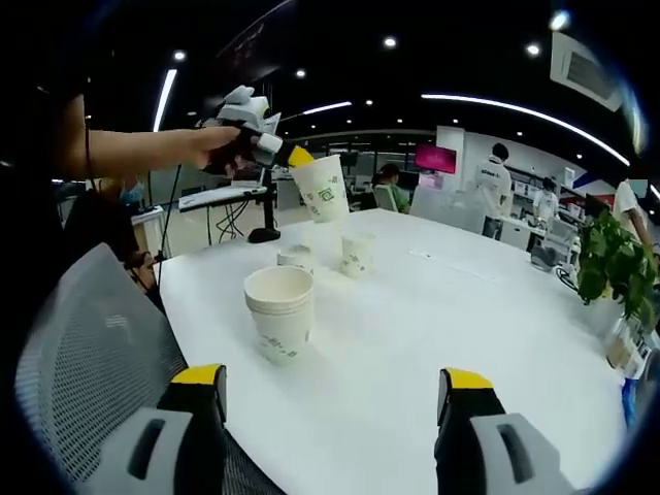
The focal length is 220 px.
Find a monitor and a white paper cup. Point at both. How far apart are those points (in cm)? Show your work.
Monitor: pixel (431, 157), depth ~ 249.5 cm
White paper cup: pixel (320, 179), depth ~ 25.9 cm
Offset across the image ~ 197.1 cm
Depth offset = 249.5 - 25.9 = 223.6 cm
Distance = sqrt(offset across the image**2 + depth offset**2) = sqrt(197.1**2 + 223.6**2) = 298.1 cm
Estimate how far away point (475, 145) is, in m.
3.638
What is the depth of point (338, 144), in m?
5.061
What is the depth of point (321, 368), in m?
0.233
